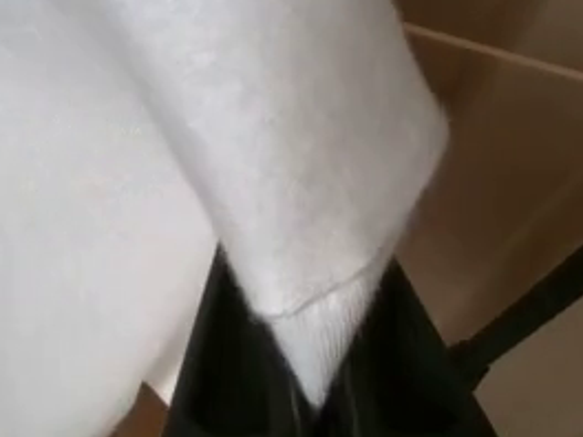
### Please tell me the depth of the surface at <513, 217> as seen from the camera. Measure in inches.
31.5

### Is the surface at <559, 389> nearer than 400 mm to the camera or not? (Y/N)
N

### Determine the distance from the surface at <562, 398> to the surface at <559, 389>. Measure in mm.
12

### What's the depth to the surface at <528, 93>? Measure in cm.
70.0

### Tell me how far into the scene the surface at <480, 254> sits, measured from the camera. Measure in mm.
871

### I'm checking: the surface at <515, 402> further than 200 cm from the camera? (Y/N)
N

